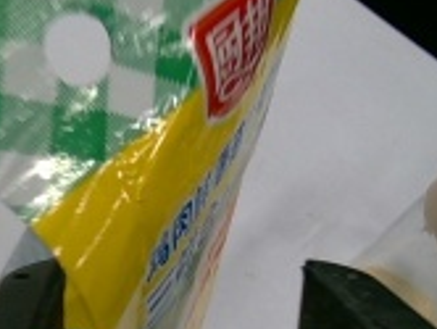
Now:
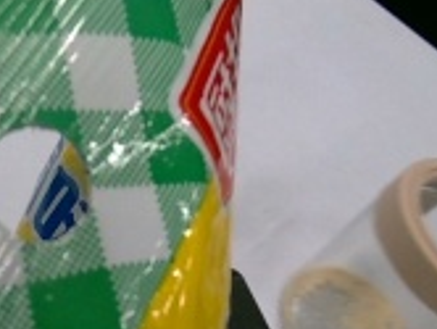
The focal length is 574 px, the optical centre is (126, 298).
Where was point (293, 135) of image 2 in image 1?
[329, 148]
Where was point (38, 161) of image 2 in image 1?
hidden
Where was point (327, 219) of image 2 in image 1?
[367, 225]
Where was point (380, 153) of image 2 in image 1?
[411, 167]
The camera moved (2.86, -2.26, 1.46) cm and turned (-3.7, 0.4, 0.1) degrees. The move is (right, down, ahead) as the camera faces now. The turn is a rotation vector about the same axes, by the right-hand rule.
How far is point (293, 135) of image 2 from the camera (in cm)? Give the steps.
Same point in image 1: (329, 148)
Lens distortion: small
With the camera's turn undone = (329, 148) rotated by (3.7, -0.4, -0.1) degrees = (328, 108)
Disparity in x = 328 - 293 = 35 px
Pixels from centre = 328 - 126 = 202 px
Depth = (focal length * move right - pixels from centre * move ahead) / disparity = (574 * 2.86 - 202 * 1.46) / 35 = (1641.64 - 294.92) / 35 = 1346.72 / 35 = 38.5 cm
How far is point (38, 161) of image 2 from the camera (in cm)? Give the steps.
Same point in image 1: hidden, so can't triangulate
Estimated depth: about 29.7 cm
